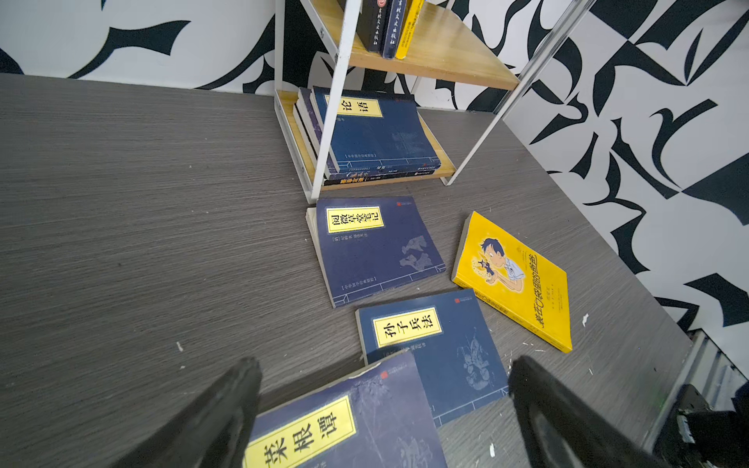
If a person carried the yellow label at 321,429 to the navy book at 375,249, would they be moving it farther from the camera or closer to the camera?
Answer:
Farther
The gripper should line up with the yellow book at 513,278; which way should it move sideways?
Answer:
Right
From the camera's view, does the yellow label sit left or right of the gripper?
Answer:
Left
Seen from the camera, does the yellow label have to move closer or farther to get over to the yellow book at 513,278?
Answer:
Farther
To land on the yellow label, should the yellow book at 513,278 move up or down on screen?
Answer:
Down
